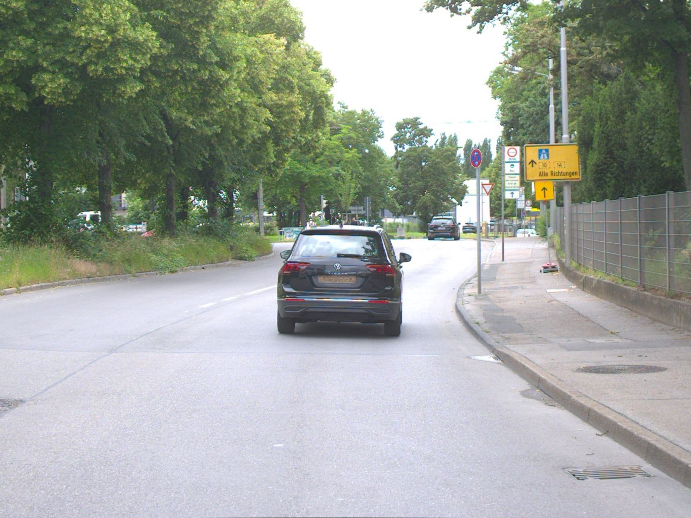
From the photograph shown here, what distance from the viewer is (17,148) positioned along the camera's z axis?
146 feet

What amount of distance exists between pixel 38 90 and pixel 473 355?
24.1 m

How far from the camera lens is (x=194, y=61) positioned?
1632 inches

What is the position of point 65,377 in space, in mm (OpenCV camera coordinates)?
(-2896, 1218, 15265)

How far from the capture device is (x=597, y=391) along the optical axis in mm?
13238

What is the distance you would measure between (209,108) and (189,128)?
875 cm

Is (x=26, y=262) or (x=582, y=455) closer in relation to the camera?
(x=582, y=455)

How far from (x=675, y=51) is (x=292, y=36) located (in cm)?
4081

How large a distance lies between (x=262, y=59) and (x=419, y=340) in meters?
29.0

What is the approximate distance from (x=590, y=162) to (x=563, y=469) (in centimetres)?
3079

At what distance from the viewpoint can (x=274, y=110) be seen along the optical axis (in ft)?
185

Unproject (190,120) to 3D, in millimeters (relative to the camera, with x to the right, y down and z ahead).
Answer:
(-5666, -5008, 53826)

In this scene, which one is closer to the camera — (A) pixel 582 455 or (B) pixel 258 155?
(A) pixel 582 455

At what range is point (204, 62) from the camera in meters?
41.8

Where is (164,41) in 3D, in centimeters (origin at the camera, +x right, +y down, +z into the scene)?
(-474, -566, 3866)

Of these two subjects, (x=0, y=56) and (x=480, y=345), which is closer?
(x=480, y=345)

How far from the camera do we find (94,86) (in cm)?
3919

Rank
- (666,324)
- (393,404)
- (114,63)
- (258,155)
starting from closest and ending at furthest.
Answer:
(393,404), (666,324), (114,63), (258,155)

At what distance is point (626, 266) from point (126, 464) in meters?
19.6

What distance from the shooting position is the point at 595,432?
37.6 ft

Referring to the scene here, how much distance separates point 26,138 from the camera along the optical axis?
44553 mm

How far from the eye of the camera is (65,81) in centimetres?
3864

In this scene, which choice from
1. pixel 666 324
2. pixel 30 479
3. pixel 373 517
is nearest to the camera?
pixel 373 517
